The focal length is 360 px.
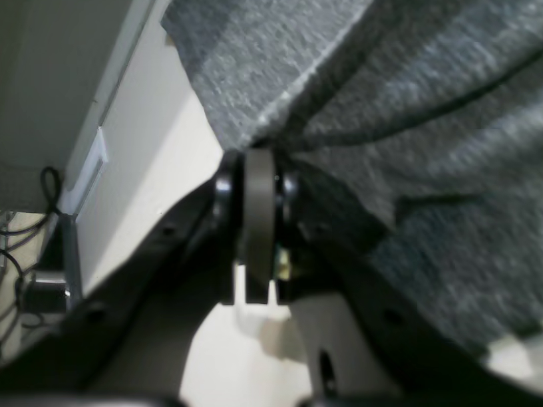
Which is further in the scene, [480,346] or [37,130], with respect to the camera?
[37,130]

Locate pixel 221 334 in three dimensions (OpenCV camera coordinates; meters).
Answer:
(-0.032, 0.082, 0.225)

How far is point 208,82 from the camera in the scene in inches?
10.44

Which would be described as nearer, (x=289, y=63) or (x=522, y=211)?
(x=522, y=211)

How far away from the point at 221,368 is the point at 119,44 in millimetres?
375

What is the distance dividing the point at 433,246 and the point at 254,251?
0.072 meters

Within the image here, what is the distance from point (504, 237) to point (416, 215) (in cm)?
2.7

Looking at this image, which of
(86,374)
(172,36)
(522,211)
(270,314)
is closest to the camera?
(86,374)

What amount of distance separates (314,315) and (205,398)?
0.603 ft

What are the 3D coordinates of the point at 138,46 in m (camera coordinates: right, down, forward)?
(-0.144, -0.170, 0.381)

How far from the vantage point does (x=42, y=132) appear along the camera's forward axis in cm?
45.9

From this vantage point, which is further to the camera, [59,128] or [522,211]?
[59,128]

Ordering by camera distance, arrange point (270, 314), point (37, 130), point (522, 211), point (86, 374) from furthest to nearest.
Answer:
point (37, 130) → point (270, 314) → point (522, 211) → point (86, 374)

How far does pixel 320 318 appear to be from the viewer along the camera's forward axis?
0.082m

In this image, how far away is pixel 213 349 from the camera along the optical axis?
229mm

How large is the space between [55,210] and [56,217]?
2.6 cm

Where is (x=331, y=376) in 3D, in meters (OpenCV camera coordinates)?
(0.013, 0.037, 0.079)

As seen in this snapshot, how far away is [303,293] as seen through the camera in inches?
3.60

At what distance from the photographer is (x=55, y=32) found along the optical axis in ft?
1.275

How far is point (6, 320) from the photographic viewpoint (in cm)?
62.2

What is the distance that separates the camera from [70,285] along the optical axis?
1.324 ft

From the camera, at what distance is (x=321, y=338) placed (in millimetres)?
82

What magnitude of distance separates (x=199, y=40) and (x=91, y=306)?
0.266 metres
